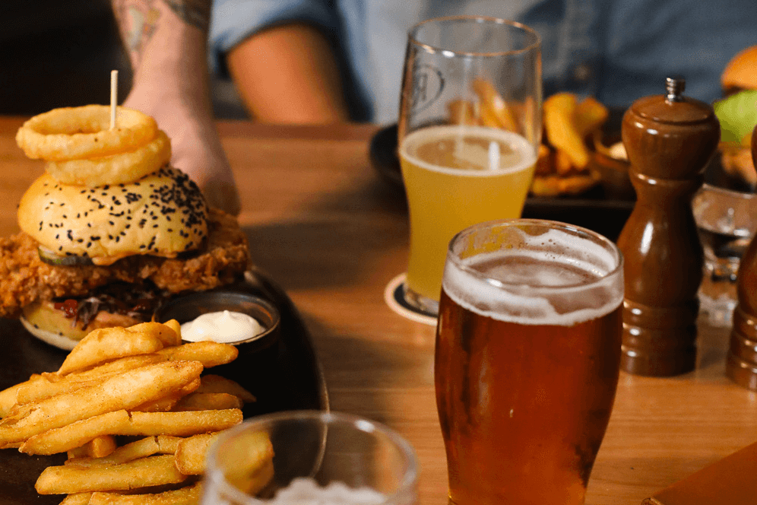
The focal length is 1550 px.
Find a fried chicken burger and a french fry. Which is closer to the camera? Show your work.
Fried chicken burger: pixel (106, 233), depth ≈ 88.9 cm
French fry: pixel (128, 427), depth ≈ 69.6 cm
Comparison: 69.6 < 88.9
Closer: french fry
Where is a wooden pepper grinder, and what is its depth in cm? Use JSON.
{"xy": [665, 229], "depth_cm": 80.6}
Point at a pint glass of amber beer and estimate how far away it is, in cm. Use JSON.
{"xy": [523, 400], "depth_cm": 62.5}
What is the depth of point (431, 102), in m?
0.912
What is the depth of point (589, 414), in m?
0.633
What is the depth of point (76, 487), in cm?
68.3
